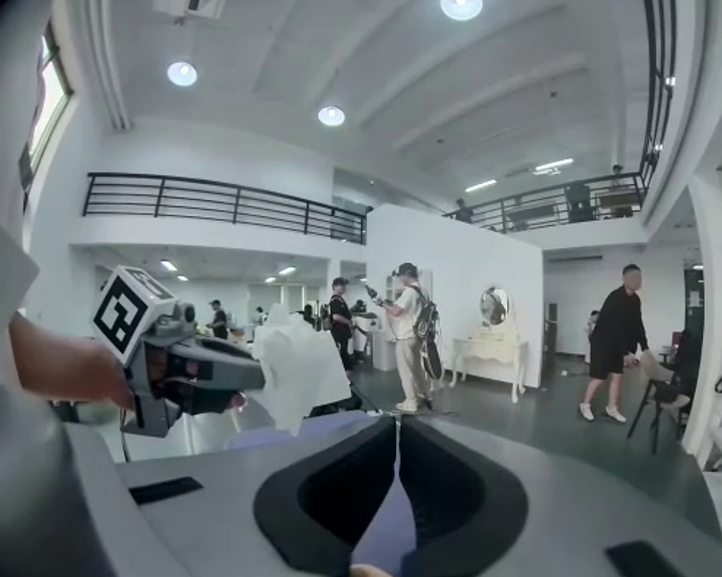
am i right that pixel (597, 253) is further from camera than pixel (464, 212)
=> No.
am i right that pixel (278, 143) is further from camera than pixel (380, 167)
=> No.
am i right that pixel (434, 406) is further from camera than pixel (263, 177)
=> No.
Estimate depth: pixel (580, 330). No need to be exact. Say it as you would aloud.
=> Three hundred thirty centimetres.
